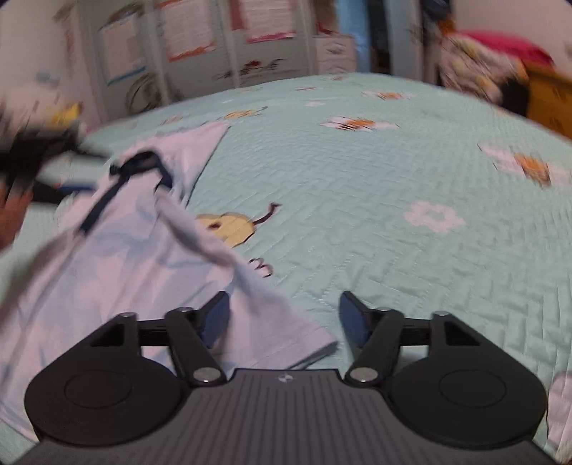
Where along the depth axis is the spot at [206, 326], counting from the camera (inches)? 3.5 in.
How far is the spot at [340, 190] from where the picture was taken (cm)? 26.0 cm.
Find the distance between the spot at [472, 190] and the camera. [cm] 23.0 cm.
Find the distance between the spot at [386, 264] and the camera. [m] 0.171 m.
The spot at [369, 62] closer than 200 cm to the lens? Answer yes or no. No.
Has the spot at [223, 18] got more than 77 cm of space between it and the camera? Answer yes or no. Yes.
